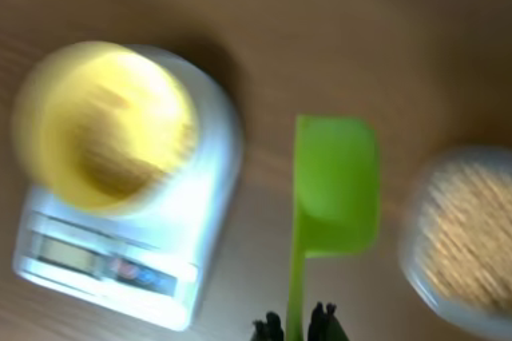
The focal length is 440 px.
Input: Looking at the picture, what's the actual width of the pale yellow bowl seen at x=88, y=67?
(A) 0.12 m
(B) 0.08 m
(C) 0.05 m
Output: (A) 0.12 m
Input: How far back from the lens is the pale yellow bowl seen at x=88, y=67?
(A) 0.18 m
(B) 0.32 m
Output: (B) 0.32 m
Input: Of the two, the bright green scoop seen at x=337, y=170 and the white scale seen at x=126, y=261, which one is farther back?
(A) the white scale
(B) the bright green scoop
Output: (A) the white scale
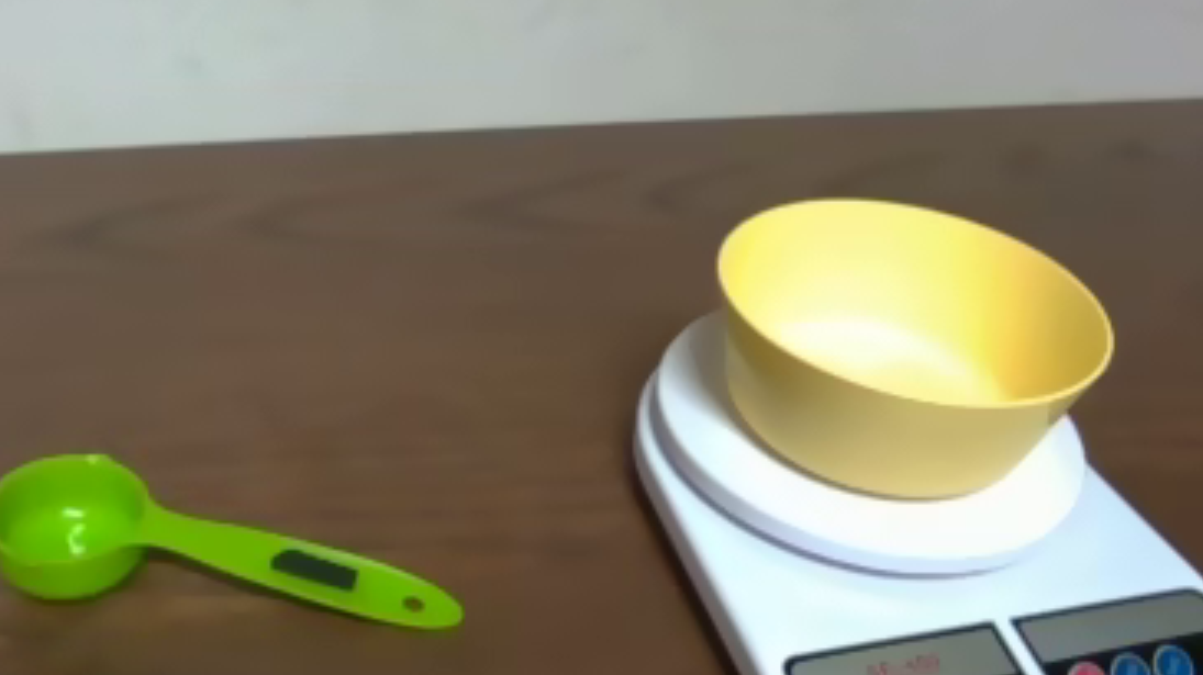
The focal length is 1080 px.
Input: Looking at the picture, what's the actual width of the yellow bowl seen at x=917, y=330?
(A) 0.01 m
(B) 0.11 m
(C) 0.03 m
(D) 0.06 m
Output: (B) 0.11 m
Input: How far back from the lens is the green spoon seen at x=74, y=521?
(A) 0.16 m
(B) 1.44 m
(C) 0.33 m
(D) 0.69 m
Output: (C) 0.33 m
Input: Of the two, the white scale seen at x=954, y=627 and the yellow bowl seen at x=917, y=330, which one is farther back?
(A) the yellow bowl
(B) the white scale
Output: (A) the yellow bowl
